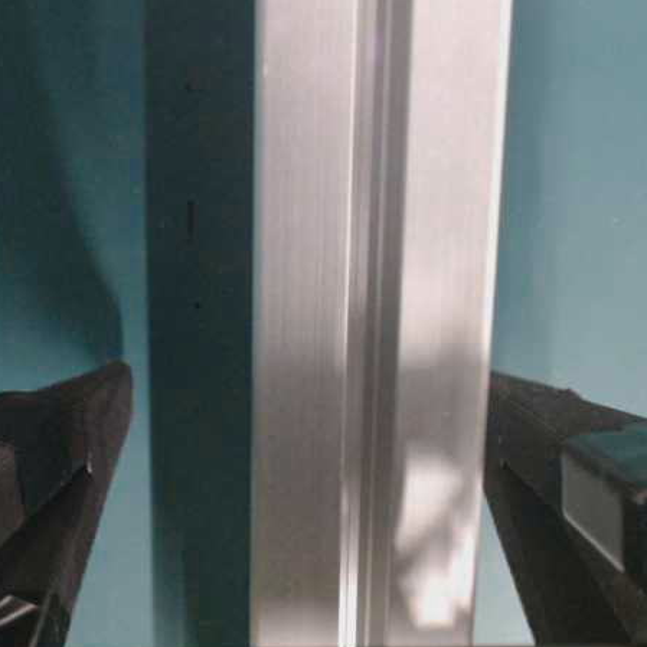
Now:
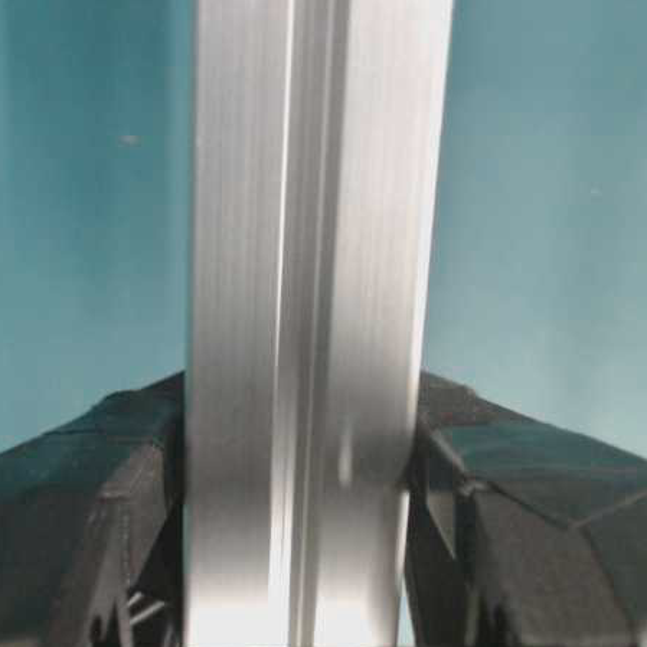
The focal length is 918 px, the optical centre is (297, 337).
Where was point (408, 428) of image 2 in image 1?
moved
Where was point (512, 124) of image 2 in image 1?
[625, 94]
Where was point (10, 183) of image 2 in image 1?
out of view
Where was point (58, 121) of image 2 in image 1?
out of view
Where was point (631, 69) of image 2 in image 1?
out of view
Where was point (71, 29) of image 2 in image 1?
out of view
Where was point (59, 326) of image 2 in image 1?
out of view
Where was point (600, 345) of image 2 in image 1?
out of view
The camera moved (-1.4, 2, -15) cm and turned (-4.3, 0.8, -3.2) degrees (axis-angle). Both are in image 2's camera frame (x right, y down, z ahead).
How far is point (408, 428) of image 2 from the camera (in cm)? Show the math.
In image 1: it moved, so can't triangulate
Depth by eye ≈ 11.7 cm
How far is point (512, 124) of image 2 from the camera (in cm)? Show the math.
In image 1: (625, 94)
Lens distortion: small
With the camera's turn undone = (625, 94) rotated by (4.3, -0.8, 3.2) degrees = (633, 39)
Disparity in x = 633 − 512 = 121 px
Pixels from centre = 633 − 297 = 336 px
Depth = (focal length × move right − pixels from centre × move ahead) / disparity = (918 × (-1.4) − 336 × (-15)) / 121 = (-1285.2 − (-5040)) / 121 = 3754.8 / 121 = 31.0 cm
